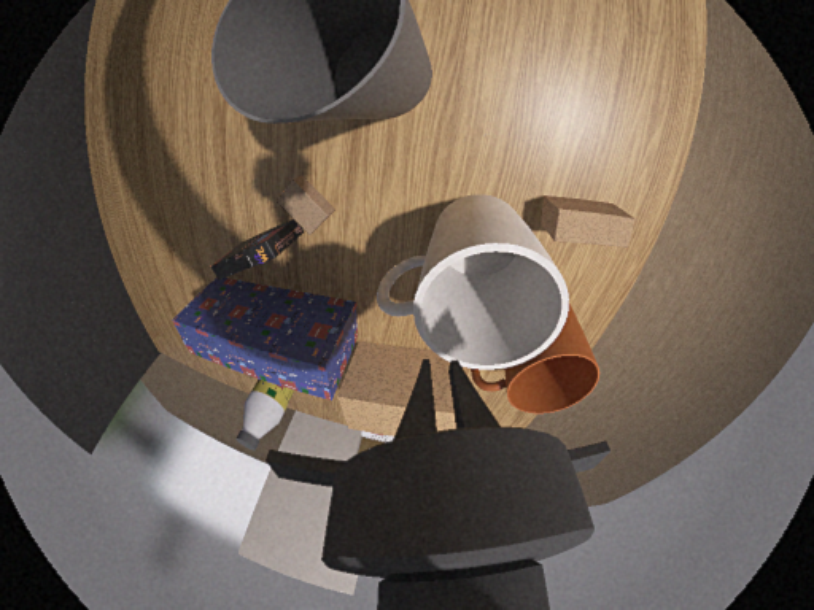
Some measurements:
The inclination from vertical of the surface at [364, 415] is 90 deg.
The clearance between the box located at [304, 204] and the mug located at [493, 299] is 0.080 meters.
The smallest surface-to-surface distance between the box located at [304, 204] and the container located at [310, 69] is 0.082 meters.
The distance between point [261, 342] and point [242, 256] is 0.090 meters.
